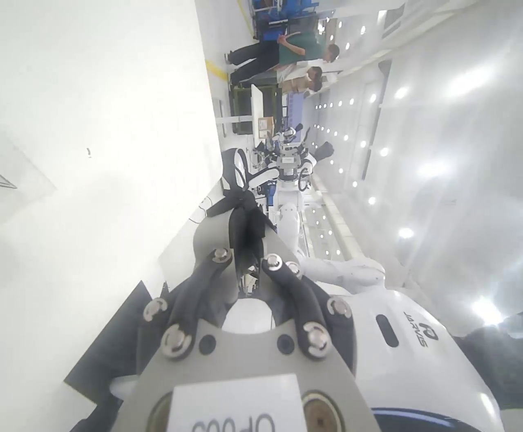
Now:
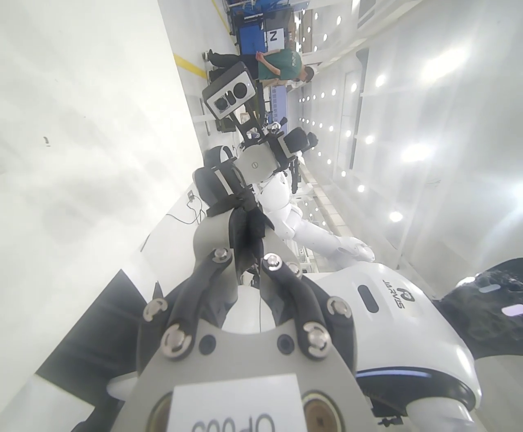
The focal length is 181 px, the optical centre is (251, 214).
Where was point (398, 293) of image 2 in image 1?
[421, 328]
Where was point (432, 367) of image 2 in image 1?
[454, 415]
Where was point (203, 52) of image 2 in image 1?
[224, 54]
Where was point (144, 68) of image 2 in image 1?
[177, 76]
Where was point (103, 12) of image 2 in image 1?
[146, 20]
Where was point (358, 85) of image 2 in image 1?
[377, 96]
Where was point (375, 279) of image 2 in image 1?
[395, 310]
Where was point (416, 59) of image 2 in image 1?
[440, 74]
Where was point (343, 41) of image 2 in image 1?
[366, 51]
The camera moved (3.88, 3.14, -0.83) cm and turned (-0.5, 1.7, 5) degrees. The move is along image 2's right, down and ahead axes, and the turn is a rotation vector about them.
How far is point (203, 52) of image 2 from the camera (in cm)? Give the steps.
Same point in image 1: (224, 54)
Lens distortion: small
With the camera's turn undone = (224, 54) rotated by (0.5, -1.7, -5) degrees = (204, 53)
Parallax in x = 204 - 203 = 1 px, too small to triangulate
Depth by eye: about 279.1 cm
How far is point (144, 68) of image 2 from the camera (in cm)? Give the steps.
Same point in image 1: (177, 76)
Lens distortion: small
With the camera's turn undone = (177, 76) rotated by (0.5, -1.7, -5) degrees = (158, 79)
Parallax in x = 158 - 144 = 14 px
Pixels from centre = 158 - 251 = -93 px
Depth = (focal length * move right - pixels from centre * move ahead) / parallax = (181 * 3.88 - (-93) * (-0.83)) / 14 = (702.28 - 77.19) / 14 = 625.09 / 14 = 44.6 cm
